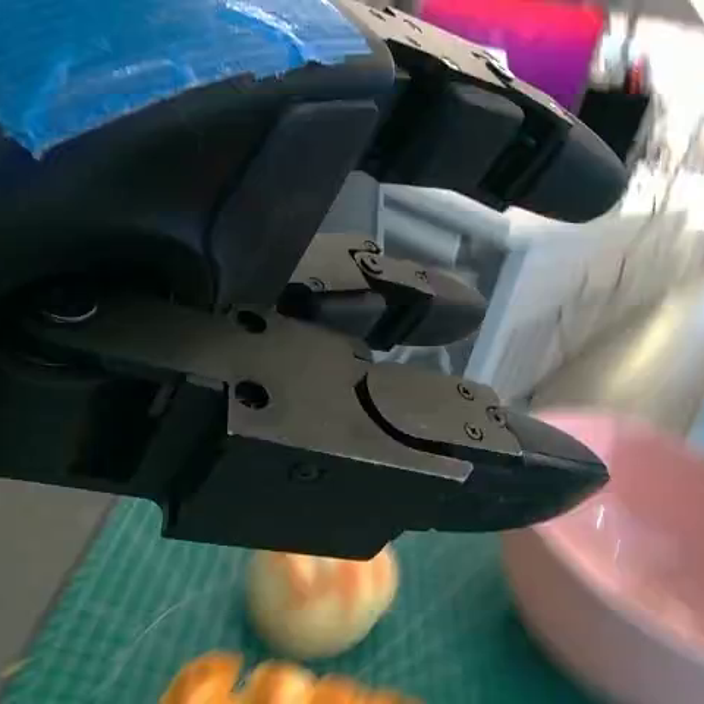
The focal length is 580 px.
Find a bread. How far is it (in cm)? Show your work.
Location: (314, 607)
Endpoints: (248, 606), (392, 601)
Size in the image = √((392 - 248)² + (606 - 601)²) = 144 px
Actual size ≈ 7.4 cm
Depth = focal length × actual size / size in the image = 580 × 7.4 / 144 = 29.8 cm
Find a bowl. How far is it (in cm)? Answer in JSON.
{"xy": [682, 587], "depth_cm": 37.2}
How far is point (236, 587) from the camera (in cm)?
31.1
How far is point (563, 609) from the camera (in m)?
0.27
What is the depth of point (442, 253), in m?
1.33
